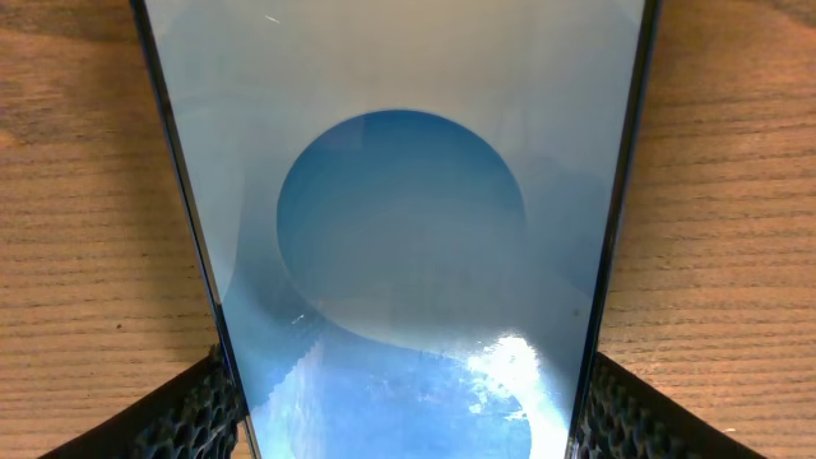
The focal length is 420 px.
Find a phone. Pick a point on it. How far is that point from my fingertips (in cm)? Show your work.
Where the fingertips would meet: pixel (406, 376), depth ~ 9.5 cm
Phone: pixel (400, 131), depth ~ 6.6 cm
Forward = object depth - fingertip depth = 6.6 - 9.5 = -2.9 cm
Right of the fingertips ~ -0.1 cm
Down from the fingertips ~ -4.9 cm
Distance = sqrt(forward**2 + right**2 + down**2) = sqrt((-2.9)**2 + (-0.1)**2 + (-4.9)**2) = 5.7 cm
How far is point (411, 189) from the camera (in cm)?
6.9
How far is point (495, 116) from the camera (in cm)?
6.4
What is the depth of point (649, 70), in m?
0.069
